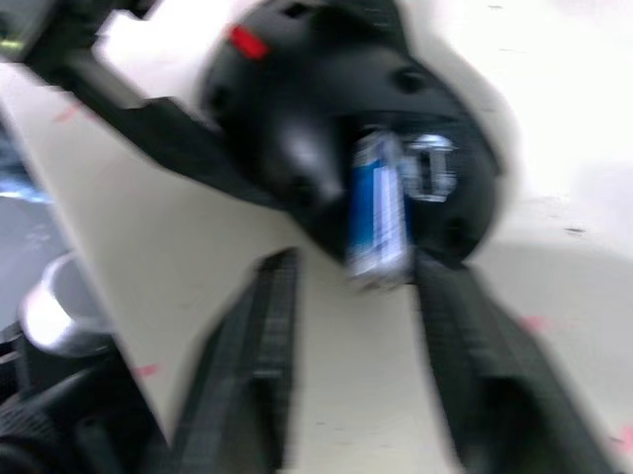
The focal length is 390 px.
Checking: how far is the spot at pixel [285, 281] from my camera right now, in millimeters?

Approx. 80 millimeters.

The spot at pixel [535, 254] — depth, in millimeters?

Approx. 117 millimeters.

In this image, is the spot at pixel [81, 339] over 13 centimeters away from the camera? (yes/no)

Yes.

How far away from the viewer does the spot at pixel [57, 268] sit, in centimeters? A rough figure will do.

Approx. 30 centimeters.

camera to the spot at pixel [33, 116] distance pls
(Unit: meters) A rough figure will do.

Approx. 0.18 meters.

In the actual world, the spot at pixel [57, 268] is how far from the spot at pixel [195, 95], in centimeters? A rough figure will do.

Approx. 23 centimeters.

